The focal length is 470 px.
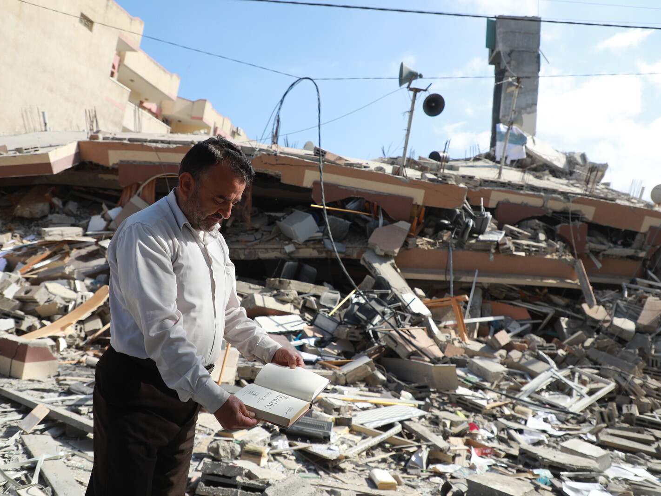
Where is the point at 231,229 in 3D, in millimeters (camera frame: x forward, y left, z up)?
(10697, 2243, 420)

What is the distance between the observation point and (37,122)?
56.4ft

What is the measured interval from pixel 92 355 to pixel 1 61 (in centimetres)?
1403

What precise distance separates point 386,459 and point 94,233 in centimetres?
819

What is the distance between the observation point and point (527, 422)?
5.98 meters

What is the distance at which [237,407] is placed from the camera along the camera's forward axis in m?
1.76

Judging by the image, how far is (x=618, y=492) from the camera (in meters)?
4.16

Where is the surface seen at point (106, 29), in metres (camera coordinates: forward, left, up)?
(20.74, 9.85, 9.60)

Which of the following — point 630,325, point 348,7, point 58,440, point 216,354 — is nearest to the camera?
point 216,354

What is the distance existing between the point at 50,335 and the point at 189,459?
532 centimetres

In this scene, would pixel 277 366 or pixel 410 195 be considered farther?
pixel 410 195

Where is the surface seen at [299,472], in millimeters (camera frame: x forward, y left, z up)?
(3867, 252, -1856)

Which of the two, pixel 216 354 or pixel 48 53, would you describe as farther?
pixel 48 53

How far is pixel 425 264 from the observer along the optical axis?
1075 centimetres

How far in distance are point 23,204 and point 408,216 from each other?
28.7 ft

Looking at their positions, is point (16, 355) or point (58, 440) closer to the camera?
point (58, 440)

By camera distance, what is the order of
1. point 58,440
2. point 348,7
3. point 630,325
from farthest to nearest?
point 630,325 → point 348,7 → point 58,440

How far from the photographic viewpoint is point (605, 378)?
8027 mm

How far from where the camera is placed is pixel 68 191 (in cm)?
1150

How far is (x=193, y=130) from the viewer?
3057cm

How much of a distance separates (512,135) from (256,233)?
14621mm

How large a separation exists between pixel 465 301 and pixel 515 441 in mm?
5339

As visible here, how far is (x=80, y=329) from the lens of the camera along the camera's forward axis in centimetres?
706
